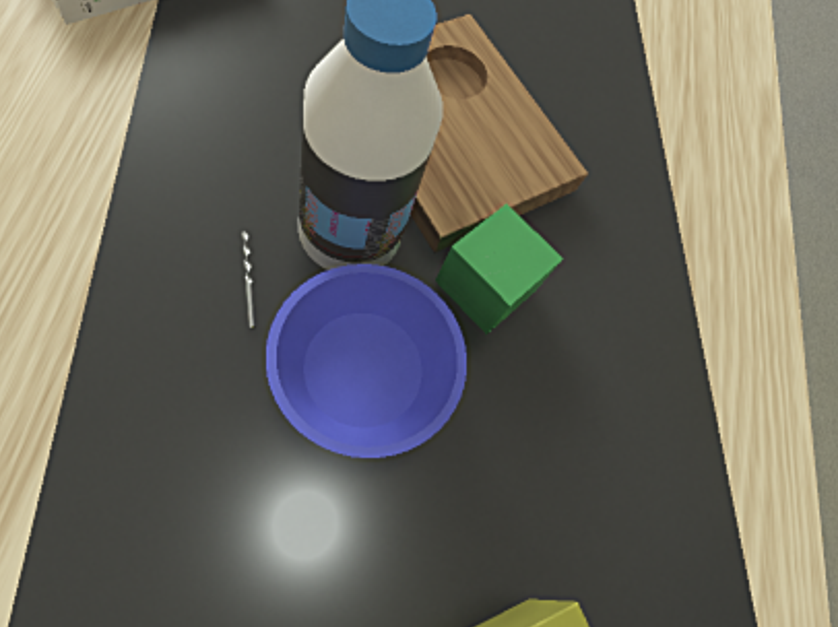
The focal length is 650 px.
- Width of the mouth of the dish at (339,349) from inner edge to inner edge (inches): 3.2
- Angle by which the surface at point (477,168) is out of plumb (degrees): 90
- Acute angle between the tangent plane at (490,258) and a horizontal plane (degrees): 0
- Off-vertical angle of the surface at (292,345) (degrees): 33
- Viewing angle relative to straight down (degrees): 24
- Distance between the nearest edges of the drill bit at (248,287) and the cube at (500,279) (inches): 3.7
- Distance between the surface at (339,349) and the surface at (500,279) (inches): 3.3
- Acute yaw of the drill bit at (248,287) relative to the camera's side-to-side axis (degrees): 80
